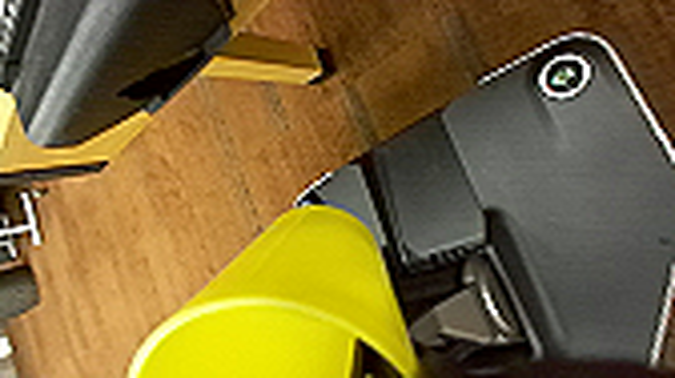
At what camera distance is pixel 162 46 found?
23.9 centimetres

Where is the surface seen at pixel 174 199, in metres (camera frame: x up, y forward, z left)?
(-0.051, 1.806, 0.804)

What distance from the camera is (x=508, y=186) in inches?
21.10

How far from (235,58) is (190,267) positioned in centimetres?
136.0

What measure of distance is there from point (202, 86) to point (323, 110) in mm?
661

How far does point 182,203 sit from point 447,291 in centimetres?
154.6

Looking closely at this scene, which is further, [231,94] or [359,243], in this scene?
[231,94]

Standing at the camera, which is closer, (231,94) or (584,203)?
(584,203)

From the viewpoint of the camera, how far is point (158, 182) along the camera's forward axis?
1.887m

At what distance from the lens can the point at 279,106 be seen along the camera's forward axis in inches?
47.88

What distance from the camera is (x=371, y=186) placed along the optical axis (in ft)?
2.357

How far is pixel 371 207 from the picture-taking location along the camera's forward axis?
707 mm

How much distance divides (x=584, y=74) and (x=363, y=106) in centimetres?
60.0

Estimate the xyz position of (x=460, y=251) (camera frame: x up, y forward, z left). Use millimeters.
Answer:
(-107, 620, -211)

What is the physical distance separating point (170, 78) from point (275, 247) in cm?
24.7

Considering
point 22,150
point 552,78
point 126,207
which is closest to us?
point 22,150

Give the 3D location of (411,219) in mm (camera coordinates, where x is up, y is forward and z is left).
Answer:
(-57, 684, -141)

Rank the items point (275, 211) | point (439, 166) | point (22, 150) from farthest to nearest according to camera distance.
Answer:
1. point (275, 211)
2. point (439, 166)
3. point (22, 150)

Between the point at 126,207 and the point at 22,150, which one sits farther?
the point at 126,207

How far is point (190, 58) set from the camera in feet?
0.943

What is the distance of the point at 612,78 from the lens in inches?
17.49

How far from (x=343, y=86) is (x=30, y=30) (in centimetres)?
84.1

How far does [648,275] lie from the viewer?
44.3 centimetres
